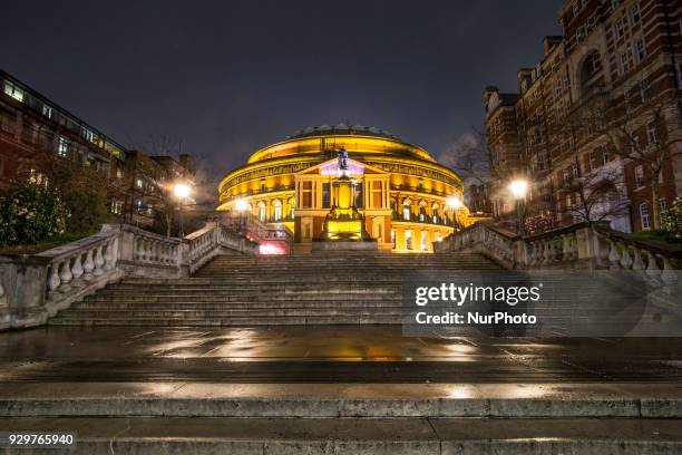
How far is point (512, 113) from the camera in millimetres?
70000

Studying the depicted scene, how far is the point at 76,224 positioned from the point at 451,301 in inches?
819

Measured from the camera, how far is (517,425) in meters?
3.36

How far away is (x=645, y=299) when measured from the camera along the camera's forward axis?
10531 millimetres

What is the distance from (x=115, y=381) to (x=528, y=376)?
15.4ft

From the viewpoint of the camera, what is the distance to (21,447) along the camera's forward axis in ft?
10.0

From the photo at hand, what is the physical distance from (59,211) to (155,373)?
49.3ft

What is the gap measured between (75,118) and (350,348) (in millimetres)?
59791

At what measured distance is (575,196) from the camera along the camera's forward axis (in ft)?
144

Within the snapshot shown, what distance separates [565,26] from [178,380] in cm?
6563

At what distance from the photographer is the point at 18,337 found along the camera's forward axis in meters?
8.09

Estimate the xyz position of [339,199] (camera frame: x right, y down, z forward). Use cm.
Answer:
(-14, -234, 3294)

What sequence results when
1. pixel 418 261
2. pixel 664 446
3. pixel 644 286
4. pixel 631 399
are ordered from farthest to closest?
pixel 418 261, pixel 644 286, pixel 631 399, pixel 664 446

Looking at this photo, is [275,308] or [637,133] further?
[637,133]

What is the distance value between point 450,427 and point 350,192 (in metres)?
30.1

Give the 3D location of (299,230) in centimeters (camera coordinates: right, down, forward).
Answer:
(-656, 44, 6269)

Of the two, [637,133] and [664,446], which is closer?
[664,446]

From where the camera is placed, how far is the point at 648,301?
10484mm

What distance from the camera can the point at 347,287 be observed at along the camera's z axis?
41.0 ft

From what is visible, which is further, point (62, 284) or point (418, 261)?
point (418, 261)

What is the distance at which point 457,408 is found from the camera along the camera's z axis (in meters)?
3.59

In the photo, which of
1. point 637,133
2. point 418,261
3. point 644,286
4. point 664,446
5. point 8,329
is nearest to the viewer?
point 664,446

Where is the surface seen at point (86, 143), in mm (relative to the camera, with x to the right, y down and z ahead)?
(-33327, -11012, 52250)
